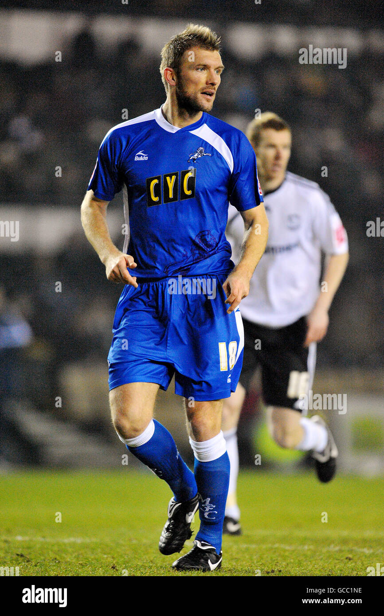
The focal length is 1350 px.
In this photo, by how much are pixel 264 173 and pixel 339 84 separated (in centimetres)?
678

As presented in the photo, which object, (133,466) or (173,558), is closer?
(173,558)

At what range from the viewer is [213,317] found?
18.1 feet

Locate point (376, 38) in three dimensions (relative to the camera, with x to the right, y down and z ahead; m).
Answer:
(1.90, -2.78, 13.95)

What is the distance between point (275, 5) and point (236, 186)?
8.67m

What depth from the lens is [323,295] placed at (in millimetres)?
8687

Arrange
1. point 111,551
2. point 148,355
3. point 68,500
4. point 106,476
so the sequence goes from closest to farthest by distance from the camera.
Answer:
point 148,355 → point 111,551 → point 68,500 → point 106,476

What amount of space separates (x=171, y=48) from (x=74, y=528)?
12.0 feet

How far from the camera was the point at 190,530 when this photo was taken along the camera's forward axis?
583 centimetres

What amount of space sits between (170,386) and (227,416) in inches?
217

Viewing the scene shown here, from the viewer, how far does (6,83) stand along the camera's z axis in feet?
47.0

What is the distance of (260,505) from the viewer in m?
10.5

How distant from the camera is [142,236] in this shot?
5531 millimetres

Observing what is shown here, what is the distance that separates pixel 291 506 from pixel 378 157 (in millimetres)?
5639

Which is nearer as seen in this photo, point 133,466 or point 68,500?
point 68,500

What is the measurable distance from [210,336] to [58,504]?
5.18 m

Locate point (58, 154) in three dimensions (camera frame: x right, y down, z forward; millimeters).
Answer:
(-1476, -1697, 15000)

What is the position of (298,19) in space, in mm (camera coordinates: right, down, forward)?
(1086, -2938, 13789)

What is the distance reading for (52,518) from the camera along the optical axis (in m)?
8.83

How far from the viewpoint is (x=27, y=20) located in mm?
13836

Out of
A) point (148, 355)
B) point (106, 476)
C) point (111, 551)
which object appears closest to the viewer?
point (148, 355)

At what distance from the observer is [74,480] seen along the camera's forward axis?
12.9 m

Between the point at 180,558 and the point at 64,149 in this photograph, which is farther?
the point at 64,149
